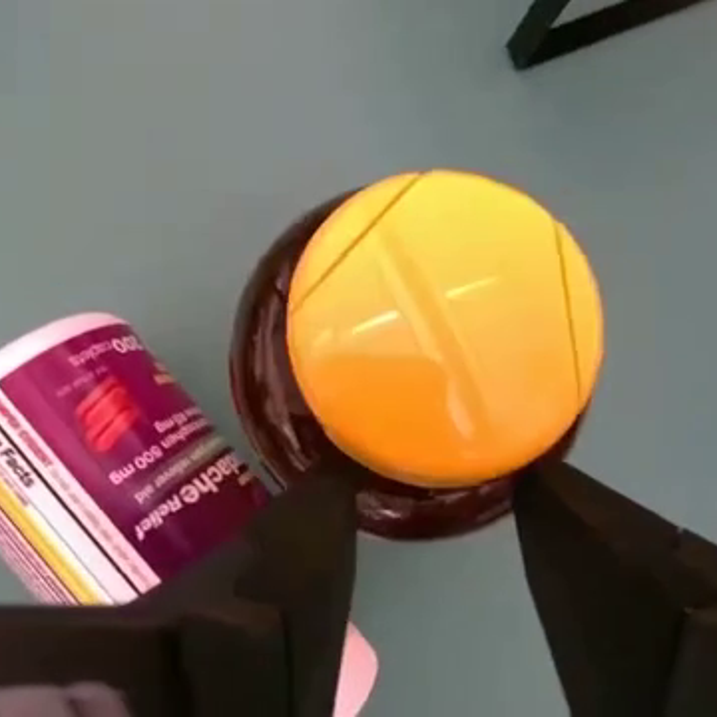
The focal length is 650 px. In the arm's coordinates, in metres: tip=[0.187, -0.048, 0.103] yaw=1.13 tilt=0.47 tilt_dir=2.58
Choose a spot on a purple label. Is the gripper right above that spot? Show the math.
Purple label: at (90, 478)
Going straight down, the gripper lands at: (433, 471)
Offset right in the image ≈ -0.075 m
Offset up in the image ≈ -0.005 m
Image right, in the arm's axes = (cos(yaw), sin(yaw)) = (cos(1.13), sin(1.13)) = (0.427, 0.904)
Image up, in the arm's axes = (-sin(yaw), cos(yaw)) = (-0.904, 0.427)
Move = offset right * image right + offset up * image up = -0.075 * (0.427, 0.904) + (-0.005) * (-0.904, 0.427) = (-0.028, -0.070) m
Goal = tip + move = (0.187, -0.048) + (-0.028, -0.070) = (0.159, -0.118) m
Distance to move = sqrt((-0.028)^2 + (-0.070)^2) = 0.075 m
Lined up (within 0.02 m)? 0.075 >= 0.02, so no
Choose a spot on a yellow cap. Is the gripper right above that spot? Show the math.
Yellow cap: at (443, 327)
Going straight down, the gripper lands at: (433, 471)
Offset right in the image ≈ -0.003 m
Offset up in the image ≈ 0.021 m
Image right, in the arm's axes = (cos(yaw), sin(yaw)) = (cos(1.13), sin(1.13)) = (0.427, 0.904)
Image up, in the arm's axes = (-sin(yaw), cos(yaw)) = (-0.904, 0.427)
Move = offset right * image right + offset up * image up = -0.003 * (0.427, 0.904) + 0.021 * (-0.904, 0.427) = (-0.020, 0.006) m
Goal = tip + move = (0.187, -0.048) + (-0.020, 0.006) = (0.167, -0.042) m
Distance to move = sqrt((-0.020)^2 + 0.006^2) = 0.021 m
Lined up (within 0.02 m)? 0.021 >= 0.02, so no
